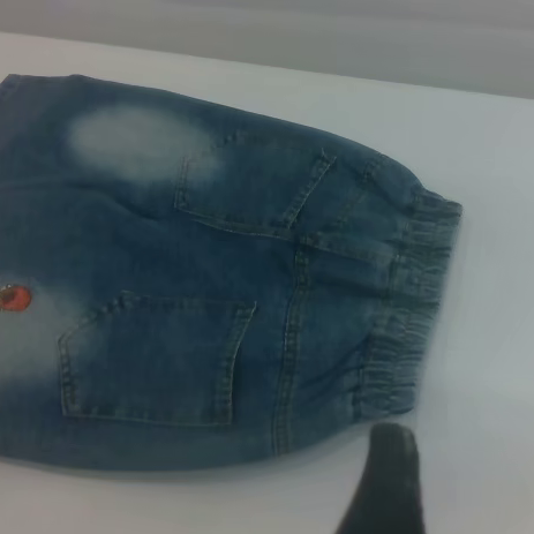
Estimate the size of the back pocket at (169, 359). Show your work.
Physical size ≈ 12.6 cm
Edge pixels: (60, 351), (233, 365)
Apparent size = √((233 − 60)² + (365 − 351)²) = 174 px
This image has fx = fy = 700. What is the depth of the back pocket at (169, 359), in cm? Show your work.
Distance from the camera = focal length × physical size / apparent size = 700 × 12.6 / 174 = 50.7 cm
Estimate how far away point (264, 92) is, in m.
0.76
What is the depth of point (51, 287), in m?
0.53
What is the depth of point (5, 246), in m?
0.56
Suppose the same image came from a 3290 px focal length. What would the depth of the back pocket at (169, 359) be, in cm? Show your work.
Distance from the camera = focal length × physical size / apparent size = 3290 × 12.6 / 174 = 238.2 cm
